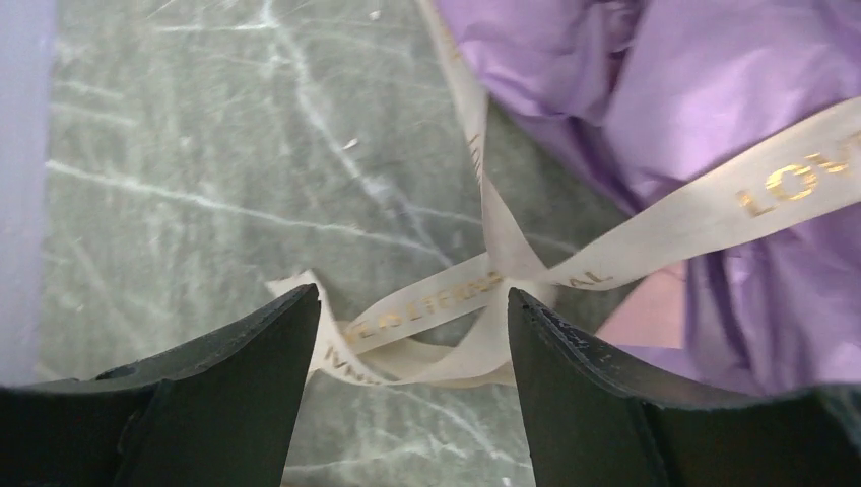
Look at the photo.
Keeping the gripper still, would the purple paper near <647, 85> need to go left to be in line with it? Write 1 for yes and 0 for no.
Answer:
1
In reach or out of reach: with a 150 mm straight-line reach from the fingertips, is the cream printed ribbon near <790, 180> within reach? Write 1 for yes and 0 for no.
Answer:
1
In the image, does the cream printed ribbon near <790, 180> appear up or down from the purple paper near <647, 85>?
Answer:
Down.
